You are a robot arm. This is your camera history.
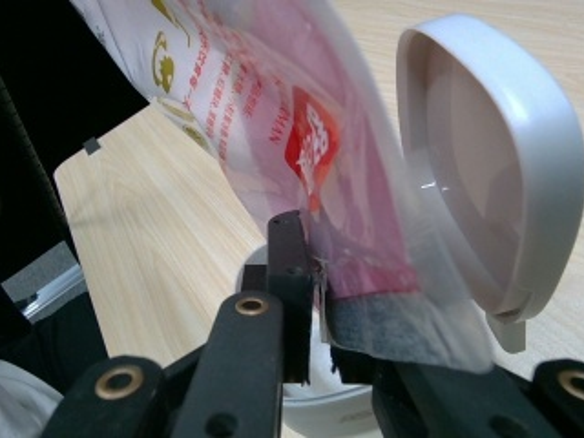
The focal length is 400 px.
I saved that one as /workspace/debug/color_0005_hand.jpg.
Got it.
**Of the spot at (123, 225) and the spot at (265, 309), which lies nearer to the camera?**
the spot at (265, 309)

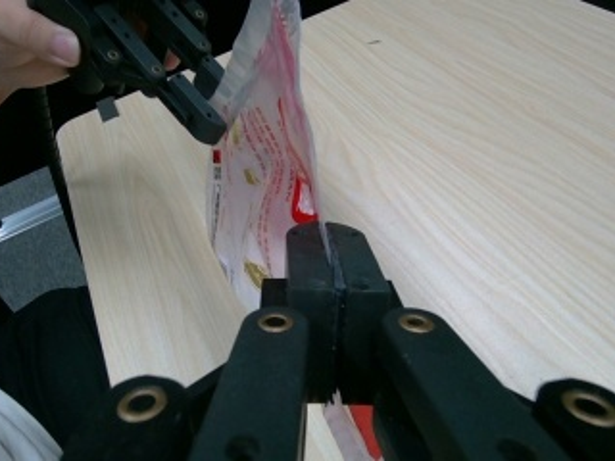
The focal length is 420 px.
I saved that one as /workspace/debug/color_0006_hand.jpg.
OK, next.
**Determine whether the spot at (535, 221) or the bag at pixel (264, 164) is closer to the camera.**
the bag at pixel (264, 164)

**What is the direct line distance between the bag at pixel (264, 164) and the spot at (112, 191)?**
approximately 305 millimeters

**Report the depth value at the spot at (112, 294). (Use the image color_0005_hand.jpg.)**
approximately 340 millimeters

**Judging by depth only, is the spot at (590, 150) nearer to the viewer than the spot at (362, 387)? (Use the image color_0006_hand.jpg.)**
nope

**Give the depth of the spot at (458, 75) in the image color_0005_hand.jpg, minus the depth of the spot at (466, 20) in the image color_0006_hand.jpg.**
-376 millimeters

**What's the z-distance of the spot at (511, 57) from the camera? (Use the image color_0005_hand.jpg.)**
approximately 82 millimeters

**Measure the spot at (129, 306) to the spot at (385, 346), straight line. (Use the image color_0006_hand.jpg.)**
approximately 291 millimeters

